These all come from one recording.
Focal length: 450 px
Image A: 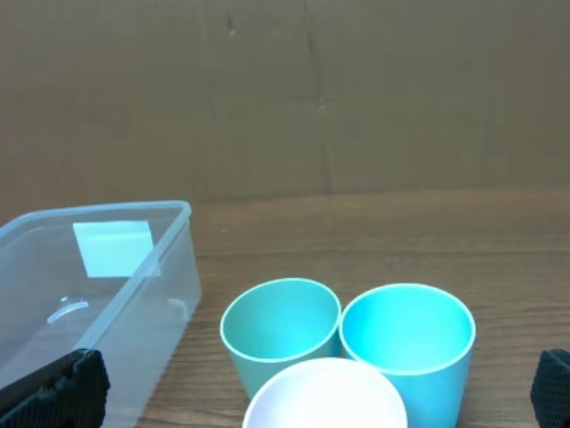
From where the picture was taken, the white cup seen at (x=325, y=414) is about 22.3 centimeters away.
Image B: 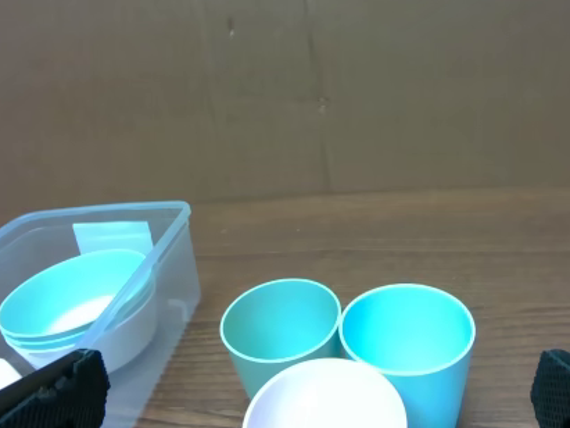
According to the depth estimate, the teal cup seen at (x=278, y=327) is 31.9 centimeters from the camera.
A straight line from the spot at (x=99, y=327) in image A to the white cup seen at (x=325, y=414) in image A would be 14.6 centimeters long.
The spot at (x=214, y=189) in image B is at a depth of 67.2 centimeters.
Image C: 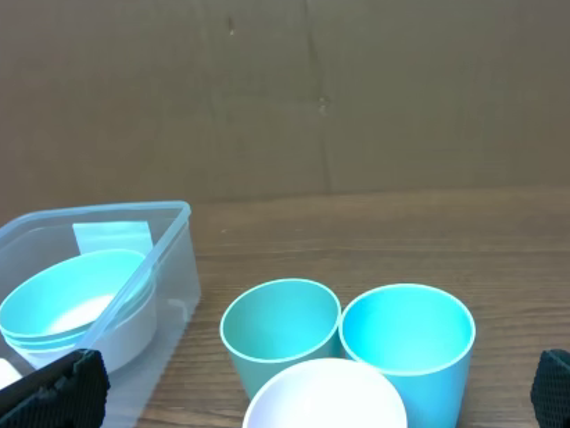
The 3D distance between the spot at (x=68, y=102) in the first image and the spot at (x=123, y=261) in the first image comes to 31.8 centimeters.
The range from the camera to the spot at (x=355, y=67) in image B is 54.8 centimeters.
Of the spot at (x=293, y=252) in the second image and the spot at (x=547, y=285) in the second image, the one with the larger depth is the spot at (x=293, y=252) in the second image.
